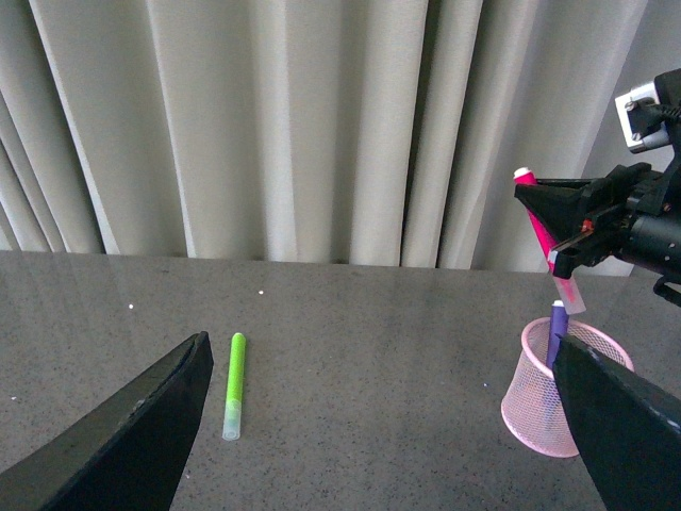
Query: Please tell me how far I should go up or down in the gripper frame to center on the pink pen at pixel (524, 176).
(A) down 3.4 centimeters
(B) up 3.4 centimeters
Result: A
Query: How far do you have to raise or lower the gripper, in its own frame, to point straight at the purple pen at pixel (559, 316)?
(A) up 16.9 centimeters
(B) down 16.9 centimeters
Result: B
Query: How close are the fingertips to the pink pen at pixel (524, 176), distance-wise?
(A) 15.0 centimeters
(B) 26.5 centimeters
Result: B
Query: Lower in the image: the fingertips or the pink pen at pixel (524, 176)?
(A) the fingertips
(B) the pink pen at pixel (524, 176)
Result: A
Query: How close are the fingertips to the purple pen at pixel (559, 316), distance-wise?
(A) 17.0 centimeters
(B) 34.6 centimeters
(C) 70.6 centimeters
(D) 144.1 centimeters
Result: B
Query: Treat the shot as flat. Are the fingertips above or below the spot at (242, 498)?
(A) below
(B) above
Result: B
